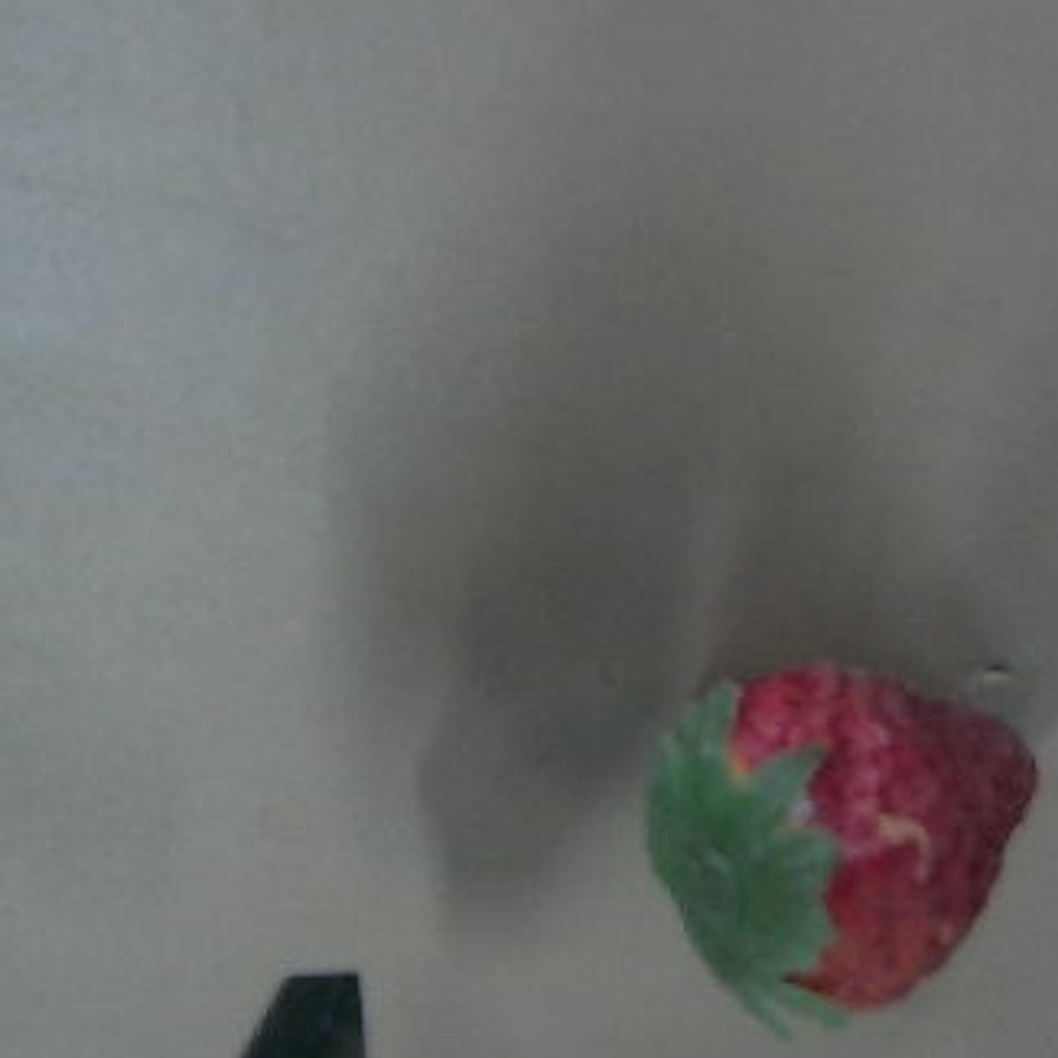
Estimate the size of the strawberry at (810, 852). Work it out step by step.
Actual size ≈ 3.1 cm
Opposite edges: (745, 1002), (888, 677)
Size in pixels = √((888 - 745)² + (1002 - 677)²) = 355 px
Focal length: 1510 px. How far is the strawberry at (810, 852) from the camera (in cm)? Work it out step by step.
Depth = focal length × actual size / size in pixels = 1510 × 3.1 / 355 = 13.2 cm
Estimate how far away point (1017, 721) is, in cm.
15.4
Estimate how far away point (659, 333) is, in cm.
13.1
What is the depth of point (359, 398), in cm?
13.3
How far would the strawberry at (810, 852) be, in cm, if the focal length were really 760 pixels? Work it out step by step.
Depth = focal length × actual size / size in pixels = 760 × 3.1 / 355 = 6.6 cm
